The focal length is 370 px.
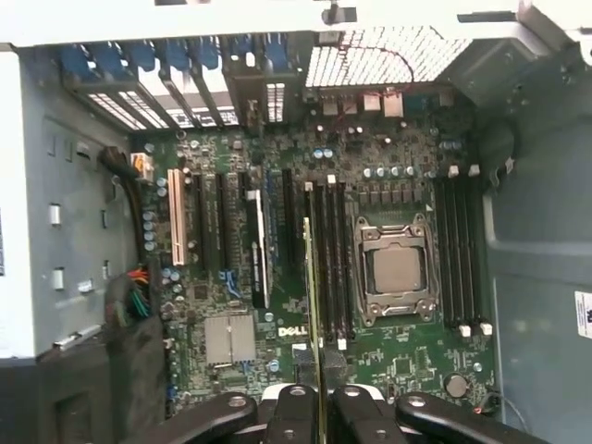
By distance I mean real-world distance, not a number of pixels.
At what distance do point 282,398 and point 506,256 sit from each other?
11.40 inches

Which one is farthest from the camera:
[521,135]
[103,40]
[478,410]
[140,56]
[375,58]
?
[478,410]

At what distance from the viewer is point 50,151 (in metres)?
0.217

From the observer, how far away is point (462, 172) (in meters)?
0.343

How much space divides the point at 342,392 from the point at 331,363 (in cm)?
3.4

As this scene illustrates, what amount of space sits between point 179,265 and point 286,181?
4.86 inches

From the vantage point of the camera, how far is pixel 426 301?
34.4 cm

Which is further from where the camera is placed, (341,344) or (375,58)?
(341,344)

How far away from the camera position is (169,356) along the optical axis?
336 millimetres

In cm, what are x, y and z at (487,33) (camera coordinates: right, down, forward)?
(11.6, -11.6, 21.8)

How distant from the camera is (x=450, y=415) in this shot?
0.096 meters

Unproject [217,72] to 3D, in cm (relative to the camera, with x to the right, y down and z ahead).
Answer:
(-5.0, -10.0, 23.6)

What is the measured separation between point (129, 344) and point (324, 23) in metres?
0.236

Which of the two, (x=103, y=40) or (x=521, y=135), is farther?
(x=521, y=135)

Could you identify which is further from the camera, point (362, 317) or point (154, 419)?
point (362, 317)

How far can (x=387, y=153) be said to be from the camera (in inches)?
13.80

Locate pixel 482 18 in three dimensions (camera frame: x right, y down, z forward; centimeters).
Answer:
(11.3, -12.6, 21.8)

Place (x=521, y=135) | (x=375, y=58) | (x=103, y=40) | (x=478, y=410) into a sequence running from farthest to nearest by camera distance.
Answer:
1. (x=478, y=410)
2. (x=521, y=135)
3. (x=375, y=58)
4. (x=103, y=40)

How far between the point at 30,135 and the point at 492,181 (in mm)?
358

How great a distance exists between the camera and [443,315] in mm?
348

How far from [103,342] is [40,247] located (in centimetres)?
6.8

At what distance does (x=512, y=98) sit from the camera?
0.940 ft

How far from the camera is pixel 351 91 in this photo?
321 mm
